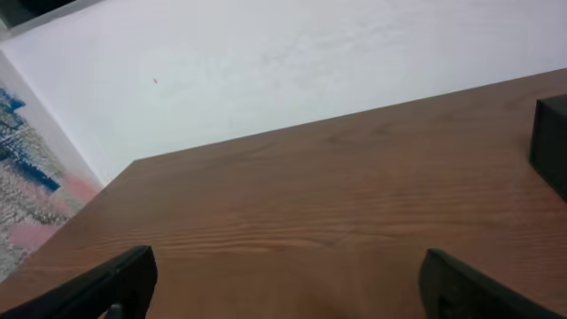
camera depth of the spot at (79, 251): 461 mm
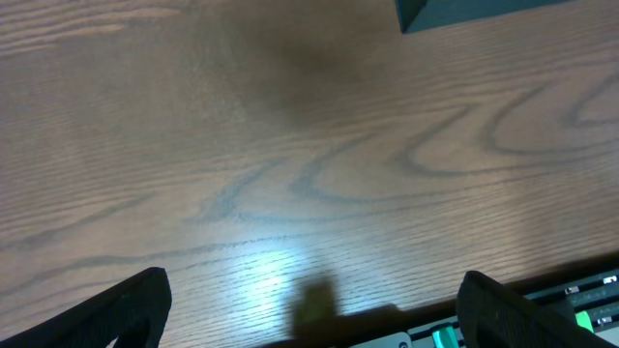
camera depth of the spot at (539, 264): 344 mm
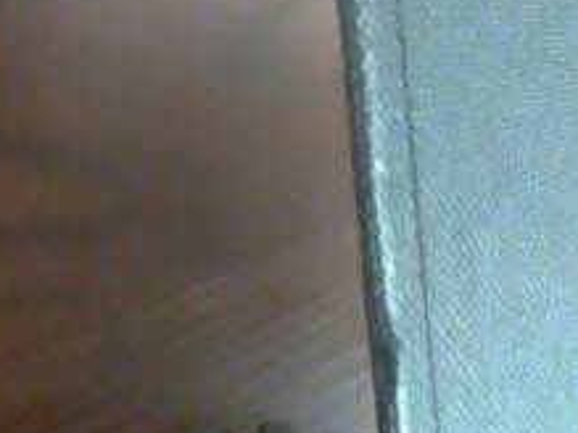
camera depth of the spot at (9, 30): 195 mm
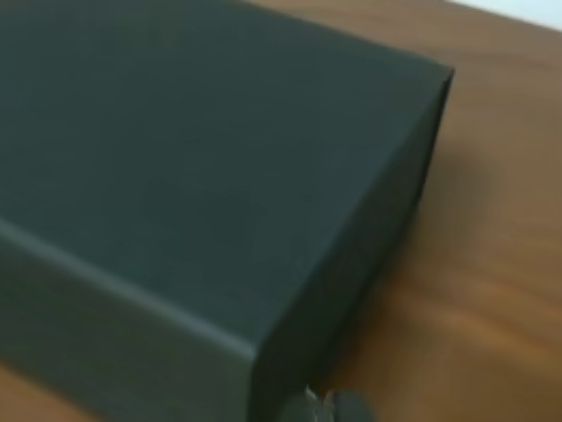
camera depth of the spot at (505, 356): 290 mm
